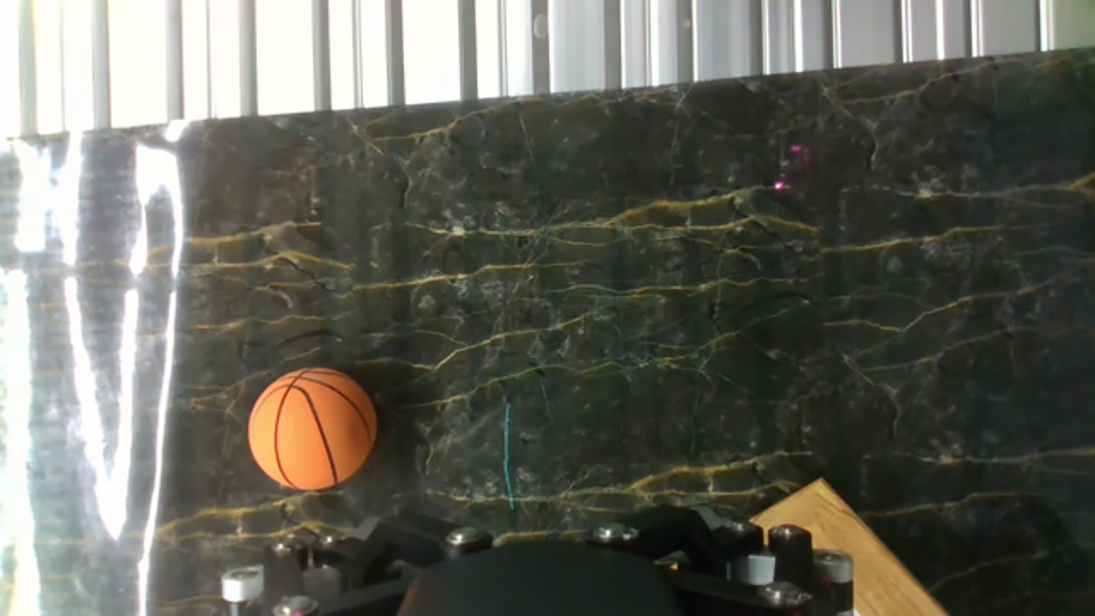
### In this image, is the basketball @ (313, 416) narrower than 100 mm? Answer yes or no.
yes

